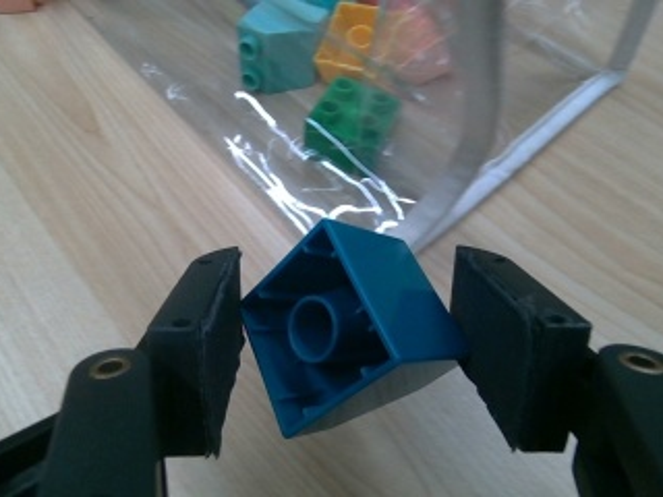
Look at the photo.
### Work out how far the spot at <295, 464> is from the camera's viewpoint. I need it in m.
0.132m

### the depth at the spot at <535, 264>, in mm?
179mm

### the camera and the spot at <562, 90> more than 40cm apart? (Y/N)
N

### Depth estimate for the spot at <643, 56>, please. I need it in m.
0.262m

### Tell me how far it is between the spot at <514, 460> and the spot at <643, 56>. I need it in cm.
24.5cm

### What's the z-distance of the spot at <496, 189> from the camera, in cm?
19.7cm

